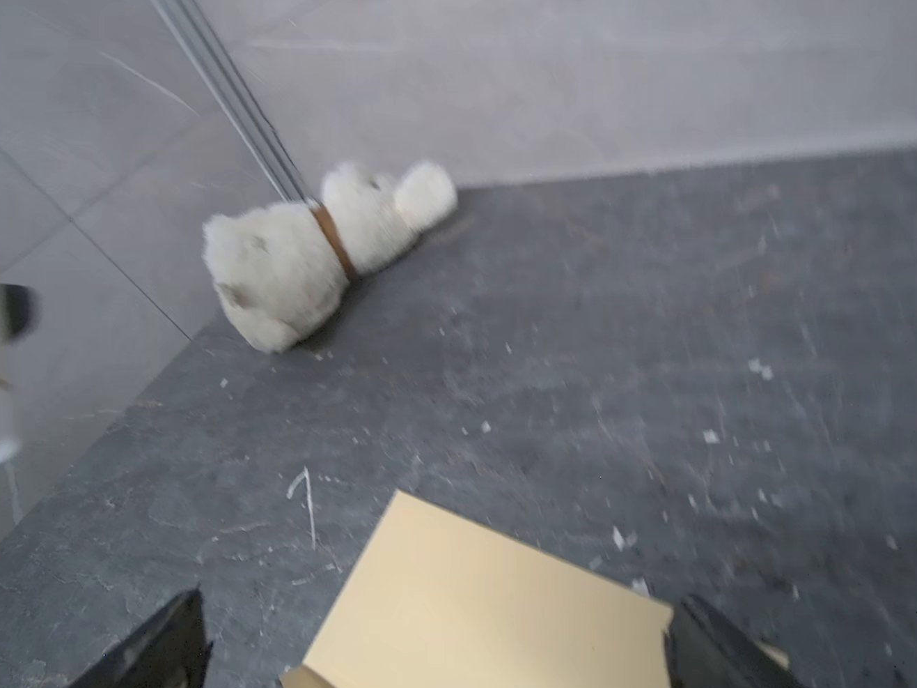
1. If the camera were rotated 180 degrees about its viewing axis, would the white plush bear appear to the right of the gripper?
Yes.
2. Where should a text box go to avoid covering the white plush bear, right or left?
Right.
